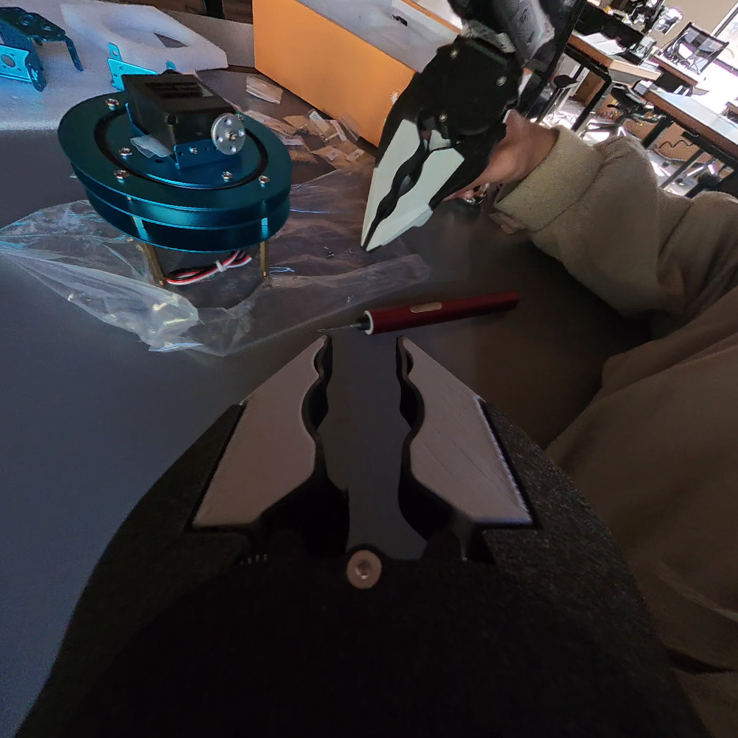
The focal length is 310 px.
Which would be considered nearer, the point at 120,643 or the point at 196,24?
the point at 120,643

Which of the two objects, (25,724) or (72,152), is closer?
(25,724)

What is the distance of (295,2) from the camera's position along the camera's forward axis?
0.353 metres

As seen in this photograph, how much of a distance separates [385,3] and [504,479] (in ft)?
2.654

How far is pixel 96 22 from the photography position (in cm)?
33.3

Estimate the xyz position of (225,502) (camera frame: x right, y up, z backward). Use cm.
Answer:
(-3.1, -2.9, -6.6)

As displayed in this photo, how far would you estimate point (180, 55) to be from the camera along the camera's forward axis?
35.0 centimetres

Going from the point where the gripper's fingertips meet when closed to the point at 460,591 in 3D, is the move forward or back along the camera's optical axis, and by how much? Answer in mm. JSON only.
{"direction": "back", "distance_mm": 104}

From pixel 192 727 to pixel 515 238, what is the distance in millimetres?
458

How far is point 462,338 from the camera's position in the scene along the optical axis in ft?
0.902

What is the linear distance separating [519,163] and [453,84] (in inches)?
3.96

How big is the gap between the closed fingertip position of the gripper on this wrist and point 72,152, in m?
0.179

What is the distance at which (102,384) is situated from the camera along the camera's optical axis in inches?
6.92

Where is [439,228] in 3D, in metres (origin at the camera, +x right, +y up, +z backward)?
(0.081, 0.161, -0.354)

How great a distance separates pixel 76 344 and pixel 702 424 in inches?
14.68

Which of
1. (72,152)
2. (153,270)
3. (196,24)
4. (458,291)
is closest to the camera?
(72,152)

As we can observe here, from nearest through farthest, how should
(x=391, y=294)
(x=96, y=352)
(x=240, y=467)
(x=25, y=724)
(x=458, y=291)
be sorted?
(x=25, y=724)
(x=240, y=467)
(x=96, y=352)
(x=391, y=294)
(x=458, y=291)

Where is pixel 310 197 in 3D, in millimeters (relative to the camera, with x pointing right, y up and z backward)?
(-59, 173, -313)

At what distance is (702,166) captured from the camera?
3.518 metres

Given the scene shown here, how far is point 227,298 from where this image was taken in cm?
22.6

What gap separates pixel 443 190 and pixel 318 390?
0.727 ft

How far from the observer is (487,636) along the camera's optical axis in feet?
0.145

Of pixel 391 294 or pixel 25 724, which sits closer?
pixel 25 724

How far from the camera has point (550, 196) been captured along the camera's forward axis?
12.58 inches

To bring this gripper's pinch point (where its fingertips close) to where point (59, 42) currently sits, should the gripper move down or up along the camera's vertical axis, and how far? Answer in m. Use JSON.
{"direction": "up", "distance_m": 0.325}

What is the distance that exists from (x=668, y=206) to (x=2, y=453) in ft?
1.779

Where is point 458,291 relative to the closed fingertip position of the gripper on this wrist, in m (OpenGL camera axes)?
(0.088, 0.063, -0.154)
